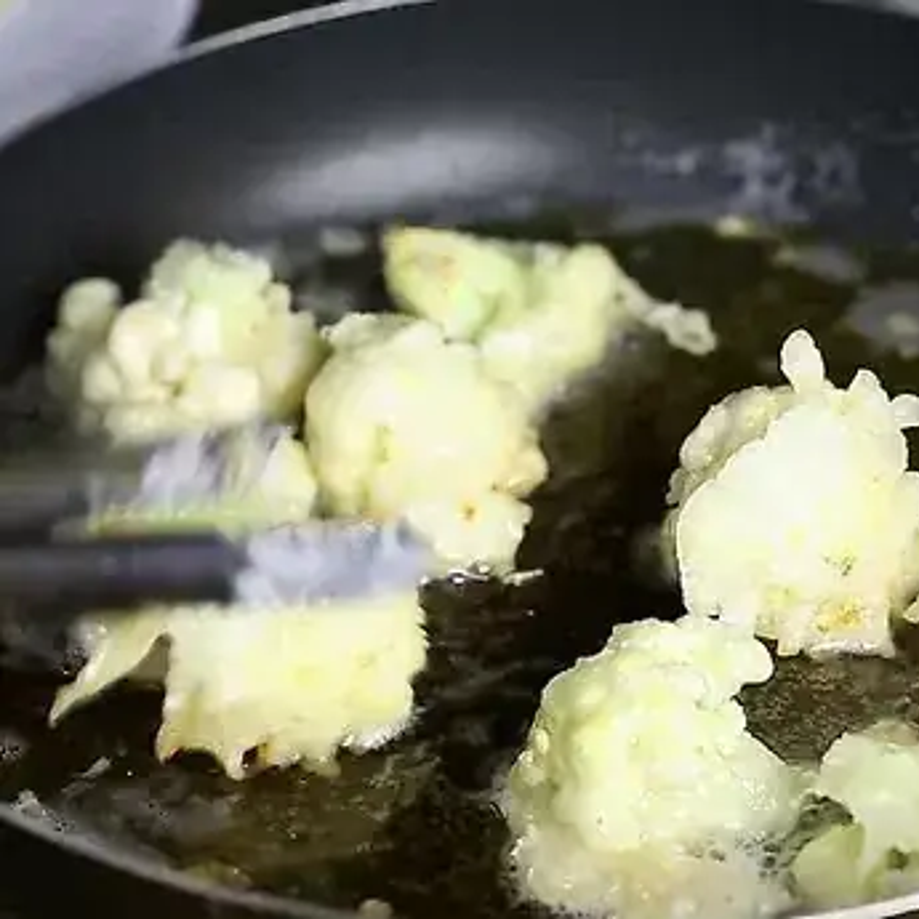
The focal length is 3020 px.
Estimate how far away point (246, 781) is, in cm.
49.8
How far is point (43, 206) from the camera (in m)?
0.589
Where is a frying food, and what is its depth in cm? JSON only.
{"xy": [259, 653], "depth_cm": 50.0}
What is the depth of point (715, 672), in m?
0.484
